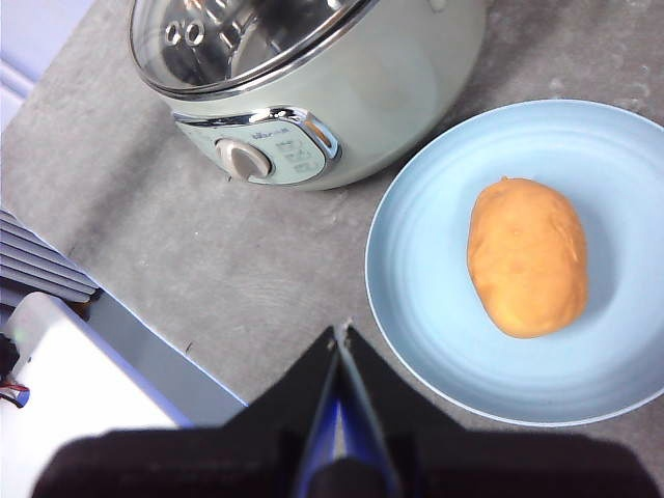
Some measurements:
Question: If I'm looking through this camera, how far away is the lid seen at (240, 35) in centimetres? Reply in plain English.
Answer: Looking through the camera, the lid seen at (240, 35) is about 40.6 centimeters away.

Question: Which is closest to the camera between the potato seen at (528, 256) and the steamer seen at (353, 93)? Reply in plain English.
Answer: Measured from the camera, the closer of the potato seen at (528, 256) and the steamer seen at (353, 93) is the potato.

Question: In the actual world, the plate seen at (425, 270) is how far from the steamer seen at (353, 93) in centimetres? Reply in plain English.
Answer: A straight line from the plate seen at (425, 270) to the steamer seen at (353, 93) would be 12.4 centimeters long.

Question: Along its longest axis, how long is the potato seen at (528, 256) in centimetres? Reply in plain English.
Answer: The overall length of the potato seen at (528, 256) works out to 8.8 centimeters.

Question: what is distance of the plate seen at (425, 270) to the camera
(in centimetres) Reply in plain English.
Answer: The range from the camera to the plate seen at (425, 270) is 31.7 centimeters.

